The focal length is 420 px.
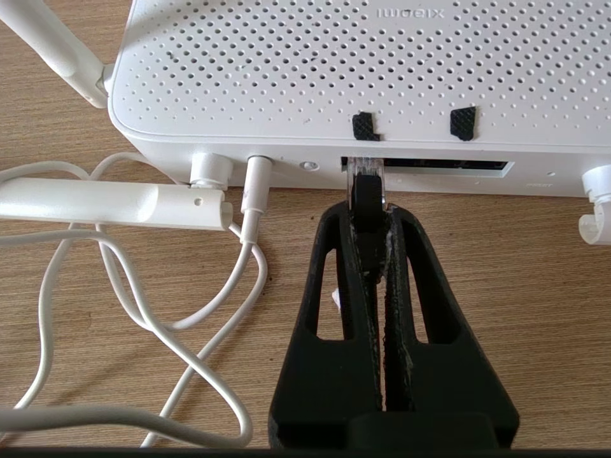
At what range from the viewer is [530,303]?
139 mm

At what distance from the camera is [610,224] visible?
11.9cm

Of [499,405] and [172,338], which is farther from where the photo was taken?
[172,338]

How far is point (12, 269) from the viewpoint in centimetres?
16.4

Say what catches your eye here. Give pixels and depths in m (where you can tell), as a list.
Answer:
- black ethernet cable (365, 191)
- router (420, 70): 0.132 m

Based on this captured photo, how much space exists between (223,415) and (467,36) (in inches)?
5.85

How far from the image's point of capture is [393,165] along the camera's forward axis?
143mm

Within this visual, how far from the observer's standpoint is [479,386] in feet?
0.23

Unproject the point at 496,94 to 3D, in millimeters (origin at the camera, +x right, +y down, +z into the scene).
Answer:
(60, -42, 127)

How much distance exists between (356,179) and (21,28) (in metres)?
0.11

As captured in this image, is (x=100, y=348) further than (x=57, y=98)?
No

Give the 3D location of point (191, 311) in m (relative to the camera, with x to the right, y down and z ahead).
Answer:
(-0.041, 0.030, 0.151)

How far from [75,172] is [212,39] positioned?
0.231 ft

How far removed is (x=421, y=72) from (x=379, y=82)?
14mm

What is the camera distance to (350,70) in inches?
5.39

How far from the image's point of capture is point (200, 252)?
0.16 meters

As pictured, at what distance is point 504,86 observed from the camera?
12.7 cm

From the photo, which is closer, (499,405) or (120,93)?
(499,405)
